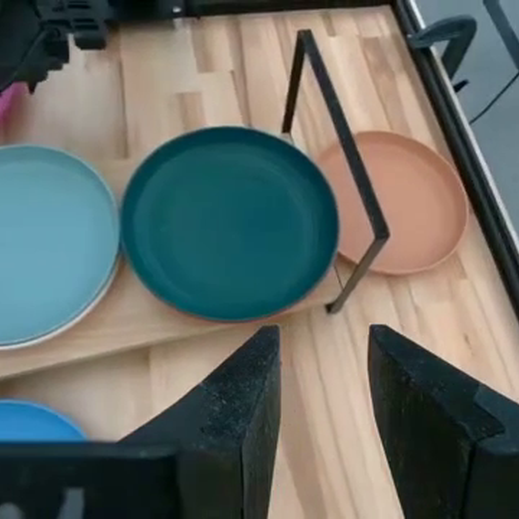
The distance from the gripper fingertips to the dark teal plate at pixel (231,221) is what? Reply in plain English.
=> 32.9 centimeters.
